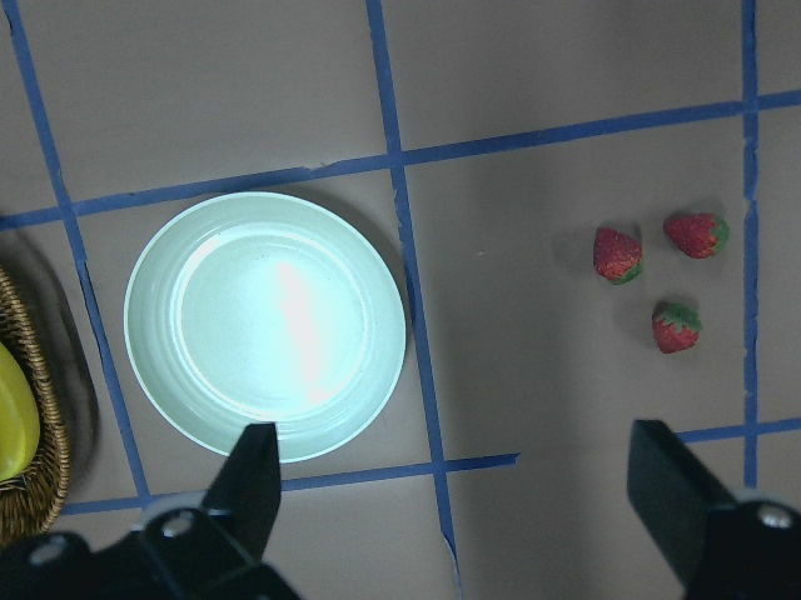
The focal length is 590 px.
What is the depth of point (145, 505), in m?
0.47
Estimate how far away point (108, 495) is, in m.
0.47
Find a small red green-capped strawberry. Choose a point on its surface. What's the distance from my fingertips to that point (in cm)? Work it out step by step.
Where the fingertips would meet: at (452, 439), depth ≈ 15.9 cm
Small red green-capped strawberry: at (698, 234), depth ≈ 38.2 cm
Forward = object depth − fingertip depth = 38.2 − 15.9 = 22.3 cm
Right of the fingertips ≈ 17.7 cm
Down from the fingertips ≈ -8.0 cm
Distance = √(forward² + right² + down²) = √(22.3² + 17.7² + (-8.0)²) = 29.6 cm
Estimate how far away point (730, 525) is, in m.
0.10
